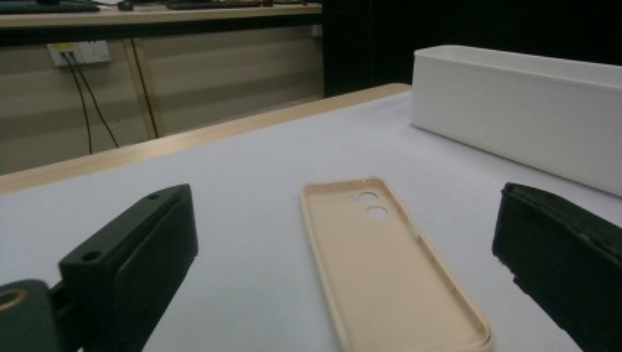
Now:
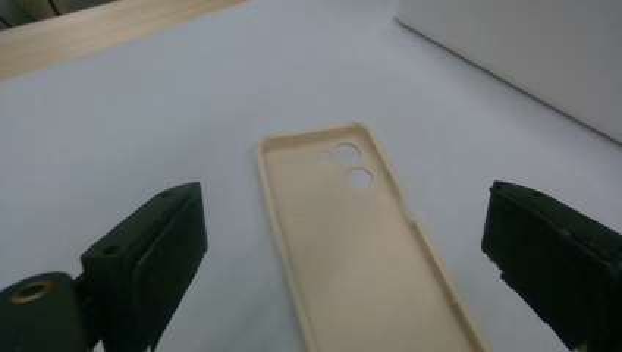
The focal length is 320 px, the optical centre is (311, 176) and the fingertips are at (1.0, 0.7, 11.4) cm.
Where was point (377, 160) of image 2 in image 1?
[391, 201]
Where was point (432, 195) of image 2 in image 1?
[437, 224]
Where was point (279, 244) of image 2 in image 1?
[315, 253]
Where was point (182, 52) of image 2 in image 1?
[248, 146]
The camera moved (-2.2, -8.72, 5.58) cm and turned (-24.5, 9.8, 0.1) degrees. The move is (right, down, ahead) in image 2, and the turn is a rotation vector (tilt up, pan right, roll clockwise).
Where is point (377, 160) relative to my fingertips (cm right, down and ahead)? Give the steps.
In image 1: (391, 201)
Lens distortion: small
Corrected for the turn = (391, 201) rotated by (24.5, -9.8, -0.1) degrees = (337, 60)
Shift in y = 60 - 160 = -100 px
Pixels from centre = 60 - 176 = -116 px
Depth = (focal length * move down - pixels from centre * move ahead) / shift = (320 * (-8.72) - (-116) * 5.58) / (-100) = (-2790.4 - (-647.28)) / (-100) = -2143.12 / (-100) = 21.4 cm
Right of the camera = (x - centre x) * depth / focal length = (377 - 311) * 21.4 / 320 = 4.4 cm
Down from the camera = (y - centre y) * depth / focal length = (160 - 176) * 21.4 / 320 = -1.1 cm
From the fingertips = (right, down, depth) - fingertips = (4.4, -1.1, 21.4) - (1.0, 0.7, 11.4) = (3.4, -1.8, 10.0) cm
Between the fingers? no
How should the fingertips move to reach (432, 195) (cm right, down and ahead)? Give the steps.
In image 1: (437, 224)
Lens distortion: small
Corrected for the turn = (437, 224) rotated by (24.5, -9.8, -0.1) degrees = (379, 85)
Shift in y = 85 - 195 = -110 px
Pixels from centre = 85 - 176 = -91 px
Depth = (focal length * move down - pixels from centre * move ahead) / shift = (320 * (-8.72) - (-91) * 5.58) / (-110) = (-2790.4 - (-507.78)) / (-110) = -2282.62 / (-110) = 20.8 cm
Right of the camera = (x - centre x) * depth / focal length = (432 - 311) * 20.8 / 320 = 7.9 cm
Down from the camera = (y - centre y) * depth / focal length = (195 - 176) * 20.8 / 320 = 1.2 cm
From the fingertips = (right, down, depth) - fingertips = (7.9, 1.2, 20.8) - (1.0, 0.7, 11.4) = (6.9, 0.5, 9.4) cm
Between the fingers? no
